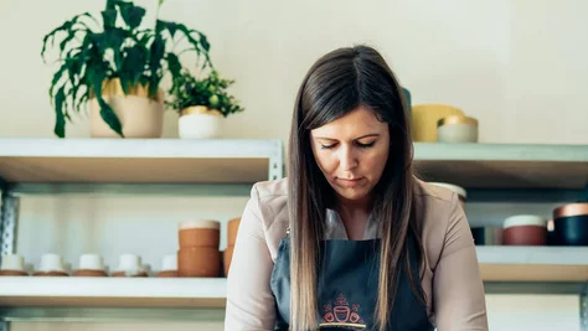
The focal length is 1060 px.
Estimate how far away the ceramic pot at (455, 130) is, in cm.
318.2
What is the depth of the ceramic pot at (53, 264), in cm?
313.3
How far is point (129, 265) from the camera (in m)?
3.117
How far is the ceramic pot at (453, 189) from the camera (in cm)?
317.4
